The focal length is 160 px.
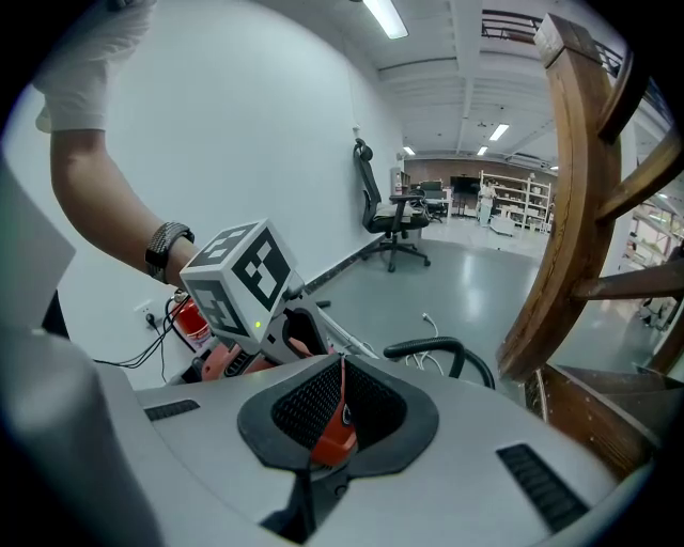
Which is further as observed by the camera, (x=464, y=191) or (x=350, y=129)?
(x=464, y=191)

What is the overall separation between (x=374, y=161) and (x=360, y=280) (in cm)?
139.0

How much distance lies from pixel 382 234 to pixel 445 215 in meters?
4.085

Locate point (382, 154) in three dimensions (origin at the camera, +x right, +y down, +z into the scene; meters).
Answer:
(0.477, -1.519, 1.739)

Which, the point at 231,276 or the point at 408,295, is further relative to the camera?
the point at 408,295

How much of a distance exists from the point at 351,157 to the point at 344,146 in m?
0.121

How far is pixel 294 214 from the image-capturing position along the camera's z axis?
915mm

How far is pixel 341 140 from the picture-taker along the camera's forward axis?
3.597 ft

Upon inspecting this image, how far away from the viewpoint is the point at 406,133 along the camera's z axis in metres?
3.517

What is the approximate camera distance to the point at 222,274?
0.082 m

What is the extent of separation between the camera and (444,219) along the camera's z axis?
4719 mm

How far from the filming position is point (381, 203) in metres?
1.470

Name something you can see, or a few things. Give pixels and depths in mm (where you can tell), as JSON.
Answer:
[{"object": "grey floor", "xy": [482, 279], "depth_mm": 1147}, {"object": "white wall", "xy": [247, 128]}, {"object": "fire extinguisher", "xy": [190, 317]}, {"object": "red vacuum cleaner", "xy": [221, 363], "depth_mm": 213}, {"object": "dark wristband", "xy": [162, 245]}, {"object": "office chair", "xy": [386, 219], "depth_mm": 1274}]

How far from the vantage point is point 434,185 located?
12.897ft

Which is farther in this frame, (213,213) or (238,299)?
(213,213)

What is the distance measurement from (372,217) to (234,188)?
1.023 meters

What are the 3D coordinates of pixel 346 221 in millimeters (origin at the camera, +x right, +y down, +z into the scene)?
(23, -467, 1383)

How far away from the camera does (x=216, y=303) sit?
0.098 meters
